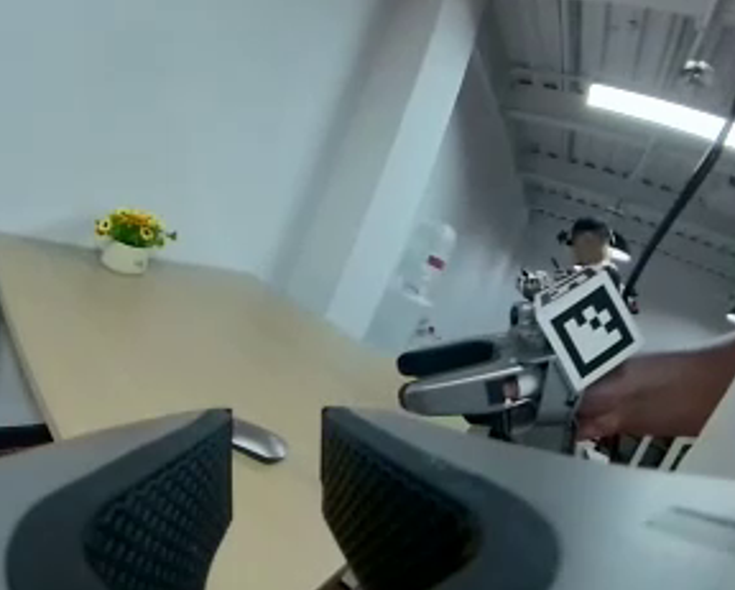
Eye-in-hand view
Question: In this picture, how far from the camera is the spot at [371, 568]?
Answer: I'd estimate 103 mm.

Question: From where the camera stands, is the spot at [111, 54] or the spot at [57, 305] closer?
Answer: The spot at [57, 305] is in front.

Question: Seen from the camera, which is farther off, the mouse or the spot at [396, 103]? It may not be in the frame, in which case answer 'missing'.
Answer: The spot at [396, 103] is the farther one.

